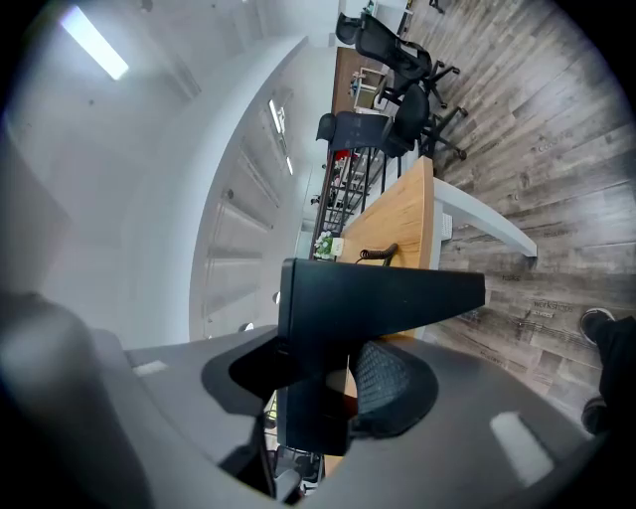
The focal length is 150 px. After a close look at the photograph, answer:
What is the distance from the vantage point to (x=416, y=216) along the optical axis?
25.2 cm

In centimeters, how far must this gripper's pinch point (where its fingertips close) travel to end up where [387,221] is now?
36.6

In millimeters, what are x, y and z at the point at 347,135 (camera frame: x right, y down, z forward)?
(246, -1052, 1136)

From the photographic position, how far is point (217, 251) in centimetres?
335.2

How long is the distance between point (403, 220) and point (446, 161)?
1.388m

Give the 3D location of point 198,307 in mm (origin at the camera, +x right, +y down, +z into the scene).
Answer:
(-1346, 606, 1346)

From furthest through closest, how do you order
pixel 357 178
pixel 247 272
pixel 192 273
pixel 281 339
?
pixel 247 272, pixel 357 178, pixel 192 273, pixel 281 339

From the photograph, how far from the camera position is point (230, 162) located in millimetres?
1443

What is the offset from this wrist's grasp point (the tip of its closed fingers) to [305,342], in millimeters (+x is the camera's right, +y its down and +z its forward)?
(-2, 1, -23)

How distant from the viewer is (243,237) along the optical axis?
14.852 ft

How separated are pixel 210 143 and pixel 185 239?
1155 millimetres

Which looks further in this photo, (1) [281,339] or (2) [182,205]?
(2) [182,205]

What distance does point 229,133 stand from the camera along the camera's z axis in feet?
4.272

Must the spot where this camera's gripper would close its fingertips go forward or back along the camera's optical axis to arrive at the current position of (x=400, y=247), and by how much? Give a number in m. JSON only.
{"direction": "forward", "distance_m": 0.188}

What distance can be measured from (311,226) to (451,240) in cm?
555.1

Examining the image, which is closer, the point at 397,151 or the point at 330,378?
the point at 330,378

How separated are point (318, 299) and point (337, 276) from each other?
17mm

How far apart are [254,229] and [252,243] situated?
0.514 meters

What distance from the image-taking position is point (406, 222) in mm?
285

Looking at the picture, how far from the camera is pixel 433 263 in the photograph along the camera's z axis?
0.242 m

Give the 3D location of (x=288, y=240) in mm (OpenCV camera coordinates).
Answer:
(-1275, -531, 6063)

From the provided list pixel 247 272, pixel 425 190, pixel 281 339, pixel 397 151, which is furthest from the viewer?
pixel 247 272

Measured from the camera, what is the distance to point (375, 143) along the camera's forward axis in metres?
1.070

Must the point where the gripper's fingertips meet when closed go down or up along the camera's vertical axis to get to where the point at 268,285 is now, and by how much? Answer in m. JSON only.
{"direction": "down", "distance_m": 1.310}

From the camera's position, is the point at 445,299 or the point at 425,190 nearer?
the point at 445,299

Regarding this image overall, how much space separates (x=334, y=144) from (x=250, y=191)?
149.97 inches

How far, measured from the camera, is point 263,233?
583.5 centimetres
